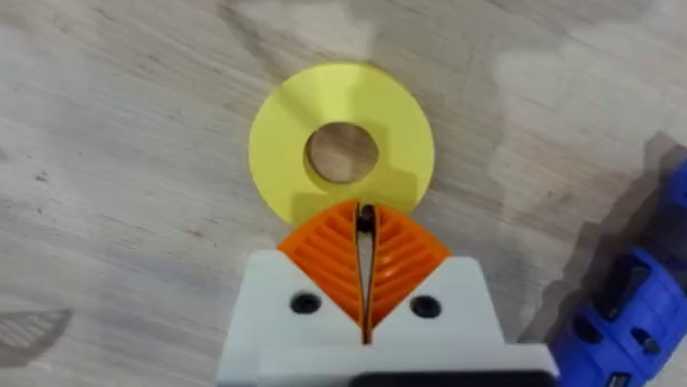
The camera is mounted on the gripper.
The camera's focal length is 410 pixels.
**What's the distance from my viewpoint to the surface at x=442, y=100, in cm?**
20.0

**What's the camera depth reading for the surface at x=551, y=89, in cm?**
19.7

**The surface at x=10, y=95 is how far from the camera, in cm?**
20.7

